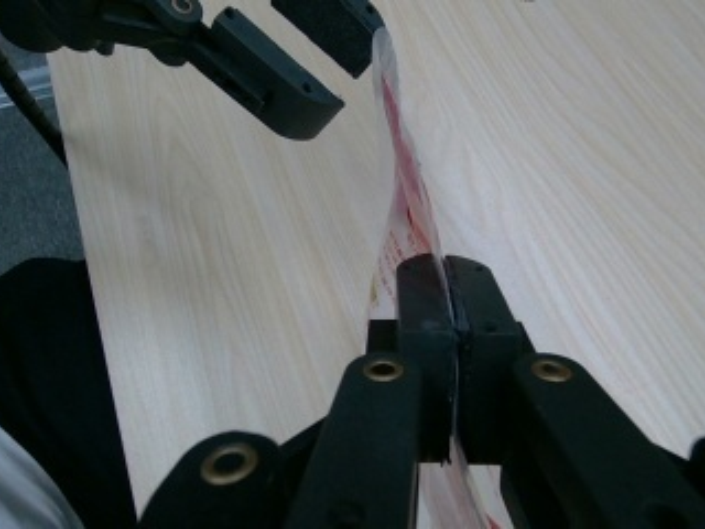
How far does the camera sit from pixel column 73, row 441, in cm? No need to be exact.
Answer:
Estimated at 34 centimetres.
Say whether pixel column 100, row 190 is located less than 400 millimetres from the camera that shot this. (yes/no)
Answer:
yes
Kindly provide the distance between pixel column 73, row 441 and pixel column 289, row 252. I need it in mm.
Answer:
196 millimetres
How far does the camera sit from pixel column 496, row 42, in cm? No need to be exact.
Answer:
38 centimetres or so.
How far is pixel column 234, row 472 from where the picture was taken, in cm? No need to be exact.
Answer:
Roughly 6 centimetres.
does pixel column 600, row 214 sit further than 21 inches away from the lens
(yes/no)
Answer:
no
